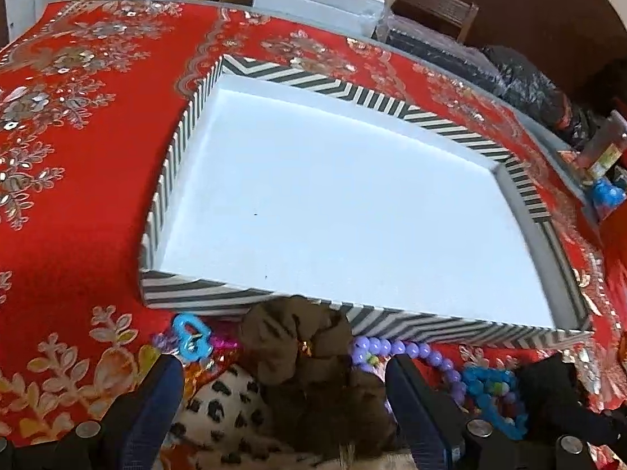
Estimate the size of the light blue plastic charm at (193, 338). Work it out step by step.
True span ≈ 2.3 cm
Endpoints: (187, 313), (199, 360)
Span in pixels = √((199 - 187)² + (360 - 313)²) = 49 px
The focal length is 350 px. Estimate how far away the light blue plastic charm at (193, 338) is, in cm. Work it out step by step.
Distance = focal length × true span / span in pixels = 350 × 2.3 / 49 = 16.4 cm
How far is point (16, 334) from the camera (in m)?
0.134
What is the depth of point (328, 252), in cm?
20.9
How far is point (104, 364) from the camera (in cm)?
14.2
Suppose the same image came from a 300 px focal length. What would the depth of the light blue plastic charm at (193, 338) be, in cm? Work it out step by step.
Distance = focal length × true span / span in pixels = 300 × 2.3 / 49 = 14.1 cm
